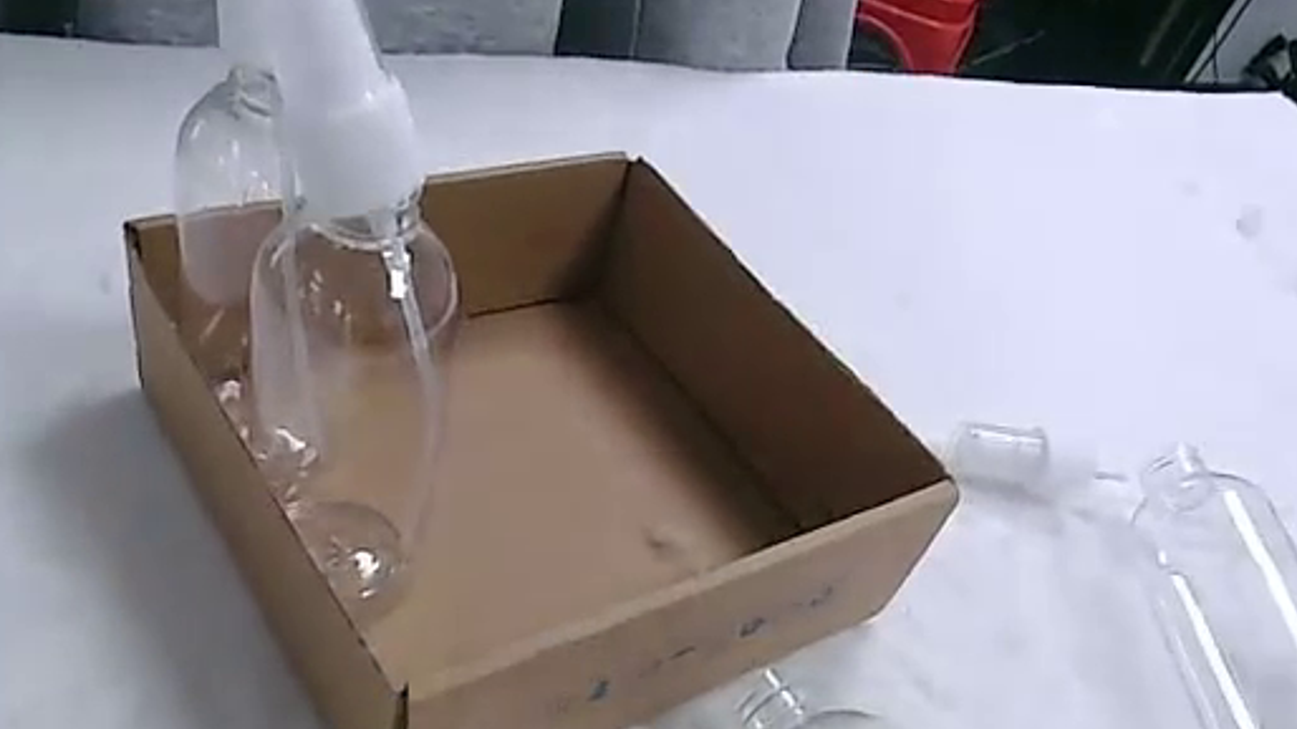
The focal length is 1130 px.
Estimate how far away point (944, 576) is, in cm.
35.3
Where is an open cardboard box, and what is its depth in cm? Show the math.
Location: (849, 467)
Endpoints: (429, 182), (674, 705)
Apparent size = √((674 - 429)² + (705 - 182)²) = 578 px
Actual size ≈ 16.9 cm
Distance = focal length × actual size / apparent size = 1130 × 16.9 / 578 = 33.0 cm
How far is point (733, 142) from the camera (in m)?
0.506
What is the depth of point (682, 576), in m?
0.330
